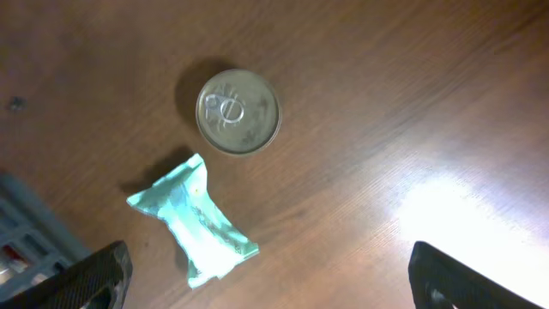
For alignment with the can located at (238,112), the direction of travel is left.
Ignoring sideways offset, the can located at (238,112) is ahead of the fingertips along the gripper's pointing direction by 0.17 m.
